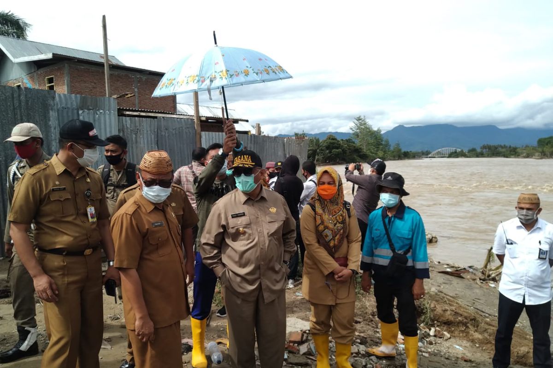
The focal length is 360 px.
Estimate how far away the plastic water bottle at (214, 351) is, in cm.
342.8
